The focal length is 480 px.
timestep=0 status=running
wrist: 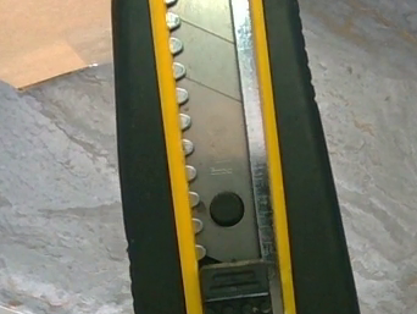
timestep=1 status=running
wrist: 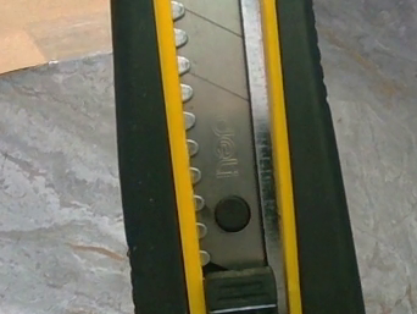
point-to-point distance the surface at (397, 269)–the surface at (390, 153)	61 mm
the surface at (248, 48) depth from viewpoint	80 mm
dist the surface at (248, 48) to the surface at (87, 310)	189 mm
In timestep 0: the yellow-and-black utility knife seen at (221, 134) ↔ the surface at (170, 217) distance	16 mm
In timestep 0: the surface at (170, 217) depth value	75 mm
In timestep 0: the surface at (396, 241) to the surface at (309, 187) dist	186 mm
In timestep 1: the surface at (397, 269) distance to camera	238 mm
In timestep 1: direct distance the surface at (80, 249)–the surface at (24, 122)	66 mm
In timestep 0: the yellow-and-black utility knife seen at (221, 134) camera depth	80 mm
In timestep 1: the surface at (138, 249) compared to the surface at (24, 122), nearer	The surface at (138, 249)
